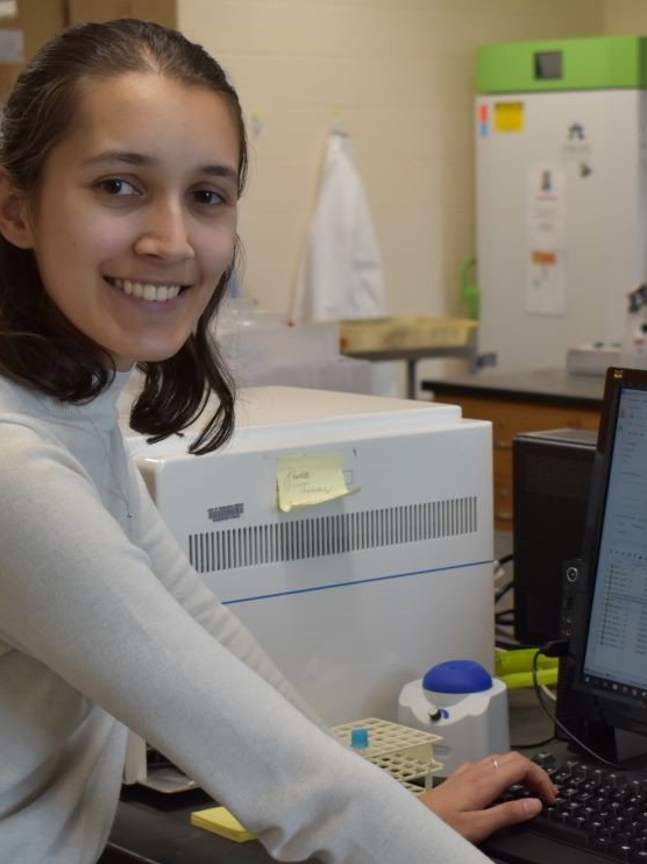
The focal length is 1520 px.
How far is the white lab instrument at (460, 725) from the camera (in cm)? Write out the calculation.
Edge pixels: (449, 660), (449, 775)
Real span ≈ 11.5 cm
Apparent span = 775 − 660 = 115 px
Depth = focal length × real span ÷ apparent span = 1520 × 11.5 ÷ 115 = 152.0 cm
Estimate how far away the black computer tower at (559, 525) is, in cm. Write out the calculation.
Edge pixels: (554, 430), (554, 640)
Real span ≈ 26.1 cm
Apparent span = 640 − 430 = 210 px
Depth = focal length × real span ÷ apparent span = 1520 × 26.1 ÷ 210 = 188.9 cm
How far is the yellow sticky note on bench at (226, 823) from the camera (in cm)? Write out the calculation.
Edge pixels: (192, 812), (255, 838)
Real span ≈ 6.1 cm
Apparent span = √((255 − 192)² + (838 − 812)²) = 68 px
Depth = focal length × real span ÷ apparent span = 1520 × 6.1 ÷ 68 = 136.4 cm
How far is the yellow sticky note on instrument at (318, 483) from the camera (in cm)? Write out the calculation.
Edge pixels: (276, 489), (351, 489)
Real span ≈ 7.8 cm
Apparent span = 351 − 276 = 75 px
Depth = focal length × real span ÷ apparent span = 1520 × 7.8 ÷ 75 = 158.1 cm
